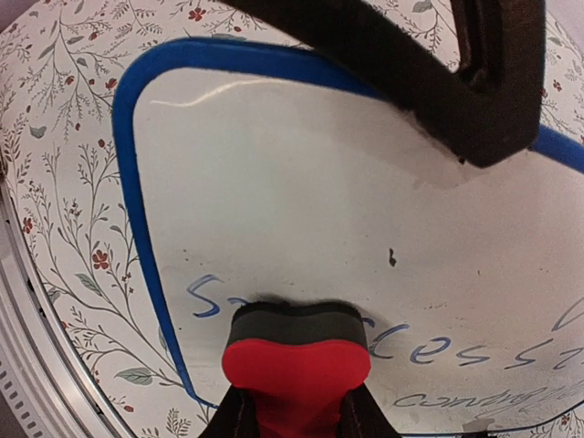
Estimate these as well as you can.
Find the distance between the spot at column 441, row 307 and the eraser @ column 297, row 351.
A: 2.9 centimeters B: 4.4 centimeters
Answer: B: 4.4 centimeters
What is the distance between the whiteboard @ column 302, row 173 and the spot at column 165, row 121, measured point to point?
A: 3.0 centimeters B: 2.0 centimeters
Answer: A: 3.0 centimeters
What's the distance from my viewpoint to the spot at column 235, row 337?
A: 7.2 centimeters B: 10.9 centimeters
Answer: A: 7.2 centimeters
